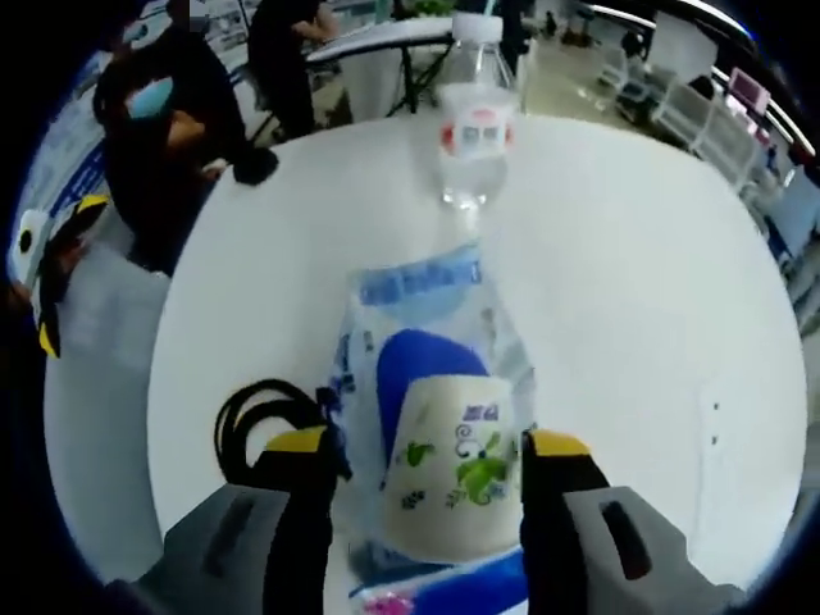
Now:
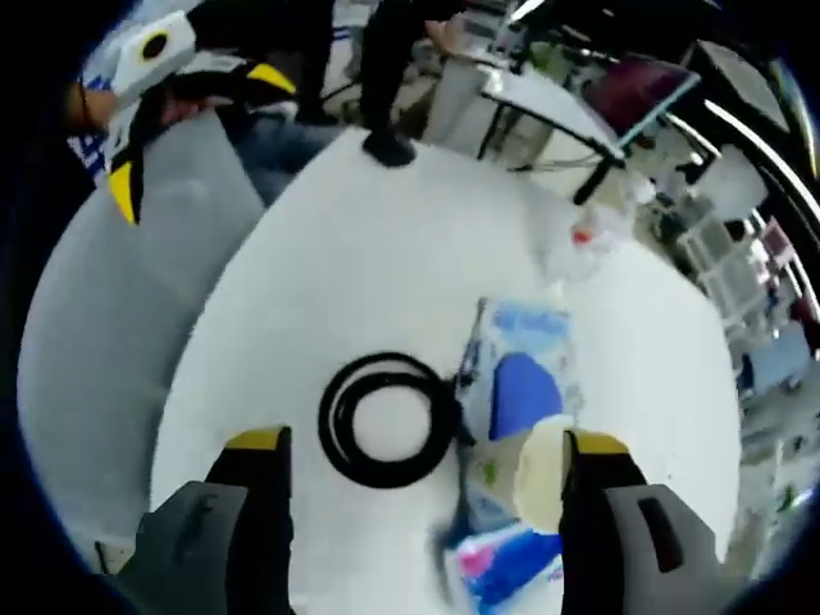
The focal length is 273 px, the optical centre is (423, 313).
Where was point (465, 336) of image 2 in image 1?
[337, 331]
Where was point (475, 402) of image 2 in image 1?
[355, 416]
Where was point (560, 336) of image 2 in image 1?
[471, 280]
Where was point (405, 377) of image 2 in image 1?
[276, 405]
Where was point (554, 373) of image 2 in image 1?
[469, 339]
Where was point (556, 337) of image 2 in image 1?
[465, 285]
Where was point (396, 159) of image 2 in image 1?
[262, 172]
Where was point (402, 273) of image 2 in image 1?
[267, 289]
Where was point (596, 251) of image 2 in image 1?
[473, 144]
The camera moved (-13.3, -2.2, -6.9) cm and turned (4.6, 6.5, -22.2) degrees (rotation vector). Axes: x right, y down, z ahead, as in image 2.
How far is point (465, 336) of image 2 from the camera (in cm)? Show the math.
Match in image 1: (337, 331)
Lens distortion: small
Corrected for the turn = (337, 331) rotated by (-4.6, -6.5, 22.2) degrees = (297, 312)
Parallax in x = 297 - 465 = -168 px
Pixels from centre = 297 - 423 = -126 px
Depth = (focal length * move right - pixels from centre * move ahead) / parallax = (273 * (-13.3) - (-126) * (-6.9)) / (-168) = (-3630.9 - 869.4) / (-168) = -4500.3 / (-168) = 26.8 cm
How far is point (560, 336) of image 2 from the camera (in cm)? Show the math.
Match in image 1: (471, 280)
Lens distortion: too large to triangulate
Depth: about 26.9 cm
